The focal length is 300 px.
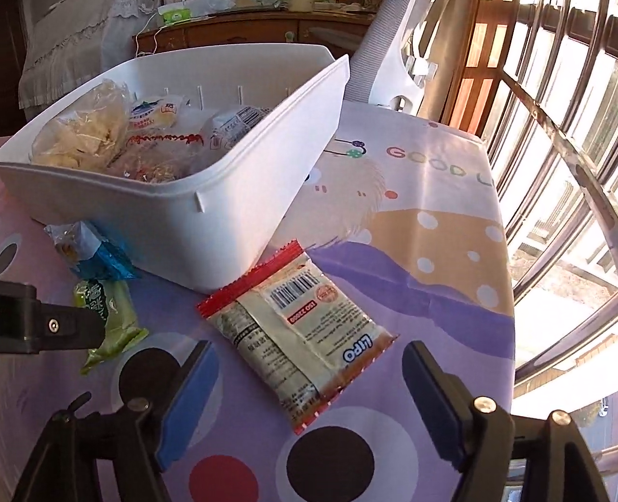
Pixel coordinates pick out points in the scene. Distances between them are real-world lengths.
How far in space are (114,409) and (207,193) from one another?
0.126m

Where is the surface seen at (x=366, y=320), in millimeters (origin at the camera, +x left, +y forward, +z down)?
(-29, 141, 34)

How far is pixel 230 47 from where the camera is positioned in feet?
0.860

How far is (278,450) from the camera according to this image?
0.112 m

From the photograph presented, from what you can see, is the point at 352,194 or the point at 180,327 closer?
the point at 180,327

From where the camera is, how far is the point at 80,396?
0.117 meters

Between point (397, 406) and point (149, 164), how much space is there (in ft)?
0.724

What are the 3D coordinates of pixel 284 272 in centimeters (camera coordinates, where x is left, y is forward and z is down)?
(1.4, 16.4, 1.2)

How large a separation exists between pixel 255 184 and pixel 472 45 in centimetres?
66.9

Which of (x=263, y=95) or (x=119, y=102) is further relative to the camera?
(x=263, y=95)

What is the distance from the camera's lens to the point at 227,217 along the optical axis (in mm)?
119

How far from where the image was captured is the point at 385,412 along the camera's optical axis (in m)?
0.124

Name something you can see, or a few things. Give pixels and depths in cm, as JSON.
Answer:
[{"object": "cartoon-print tablecloth", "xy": [430, 271], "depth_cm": 17.9}, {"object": "white bin", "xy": [194, 218], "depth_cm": 10.7}, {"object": "red-edged packet", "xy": [297, 334], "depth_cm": 13.6}]

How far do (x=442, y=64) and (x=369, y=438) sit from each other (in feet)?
2.695

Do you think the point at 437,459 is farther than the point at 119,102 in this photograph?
No

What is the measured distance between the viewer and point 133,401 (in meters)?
0.066

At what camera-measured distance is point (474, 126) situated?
1.994 feet

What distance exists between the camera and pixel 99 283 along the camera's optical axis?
0.485 feet
